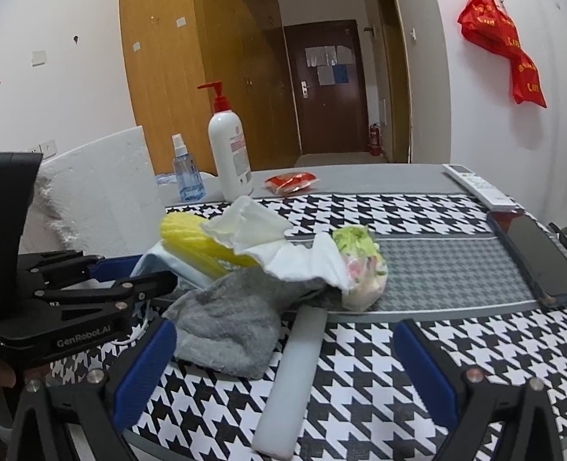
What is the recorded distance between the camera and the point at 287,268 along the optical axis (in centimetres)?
14.4

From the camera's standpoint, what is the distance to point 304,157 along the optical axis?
373.5cm

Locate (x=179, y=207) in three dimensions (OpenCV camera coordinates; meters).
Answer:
(-0.191, -0.043, 0.453)

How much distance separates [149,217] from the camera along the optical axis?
0.30 metres

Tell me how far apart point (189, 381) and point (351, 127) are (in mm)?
3902

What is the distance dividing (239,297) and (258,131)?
2147 mm

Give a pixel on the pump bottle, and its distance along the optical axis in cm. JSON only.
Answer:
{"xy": [230, 150], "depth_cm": 38.6}

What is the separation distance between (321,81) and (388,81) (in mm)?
1295

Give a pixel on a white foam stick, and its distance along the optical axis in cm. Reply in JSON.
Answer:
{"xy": [293, 376], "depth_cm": 13.6}

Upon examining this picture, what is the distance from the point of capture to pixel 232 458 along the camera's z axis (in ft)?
0.32

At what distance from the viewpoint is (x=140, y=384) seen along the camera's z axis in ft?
0.22

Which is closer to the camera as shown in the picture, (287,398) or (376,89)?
(287,398)

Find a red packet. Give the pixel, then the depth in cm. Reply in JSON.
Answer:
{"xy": [289, 179], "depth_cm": 40.5}

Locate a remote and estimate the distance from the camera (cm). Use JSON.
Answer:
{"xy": [477, 186], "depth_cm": 31.4}

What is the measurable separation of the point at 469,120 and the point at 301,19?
10.465ft

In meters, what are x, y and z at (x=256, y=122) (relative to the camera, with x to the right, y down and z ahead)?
(-0.231, -0.915, 2.066)

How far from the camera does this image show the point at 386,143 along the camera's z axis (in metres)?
2.92

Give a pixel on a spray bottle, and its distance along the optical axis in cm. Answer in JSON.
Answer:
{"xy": [186, 175], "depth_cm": 45.3}

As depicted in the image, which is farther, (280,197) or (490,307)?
(280,197)

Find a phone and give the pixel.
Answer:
(536,258)

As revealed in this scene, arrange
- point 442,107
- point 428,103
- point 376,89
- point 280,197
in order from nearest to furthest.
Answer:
point 280,197 → point 442,107 → point 428,103 → point 376,89

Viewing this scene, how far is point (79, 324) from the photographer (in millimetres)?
92

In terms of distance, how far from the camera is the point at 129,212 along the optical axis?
26.9cm
